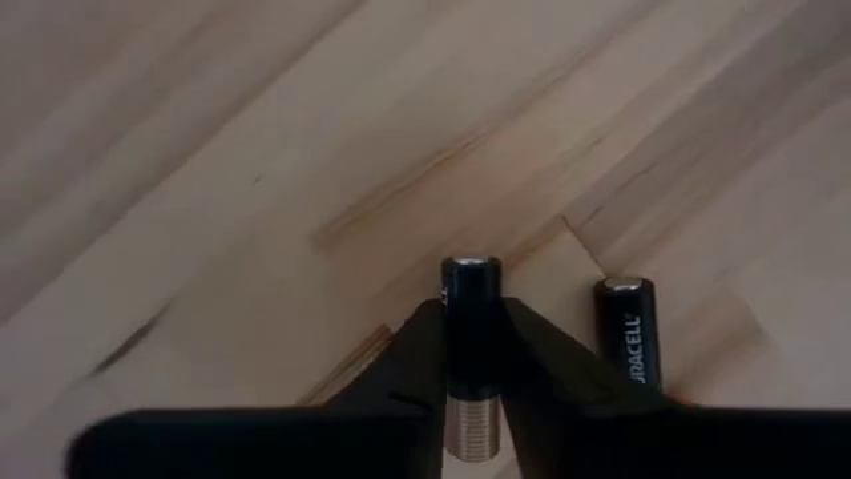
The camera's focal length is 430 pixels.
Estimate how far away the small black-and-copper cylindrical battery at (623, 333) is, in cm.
9.6
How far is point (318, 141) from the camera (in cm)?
9.2
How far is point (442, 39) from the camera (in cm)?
9.0
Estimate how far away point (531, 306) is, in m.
0.103
